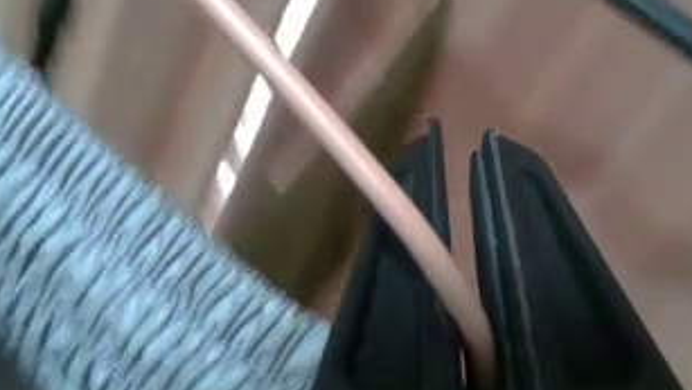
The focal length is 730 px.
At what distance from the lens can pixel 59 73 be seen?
0.993 m

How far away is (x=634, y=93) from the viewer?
2.351 ft

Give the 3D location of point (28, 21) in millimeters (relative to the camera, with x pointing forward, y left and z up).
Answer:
(979, 410, 226)

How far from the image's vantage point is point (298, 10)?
2.629 feet

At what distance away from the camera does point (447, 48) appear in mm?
770

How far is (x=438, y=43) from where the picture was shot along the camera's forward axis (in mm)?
769

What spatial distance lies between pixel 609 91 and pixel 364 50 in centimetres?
26.8

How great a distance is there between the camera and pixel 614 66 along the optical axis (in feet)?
2.328

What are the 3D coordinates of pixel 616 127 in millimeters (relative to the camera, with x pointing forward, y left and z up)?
(743, -284, 71)

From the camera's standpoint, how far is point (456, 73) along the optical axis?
77.8 centimetres

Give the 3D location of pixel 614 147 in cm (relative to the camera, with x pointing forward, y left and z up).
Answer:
(75.5, -28.6, 5.1)

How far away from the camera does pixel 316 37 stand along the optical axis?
0.814 meters

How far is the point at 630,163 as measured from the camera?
0.757 metres
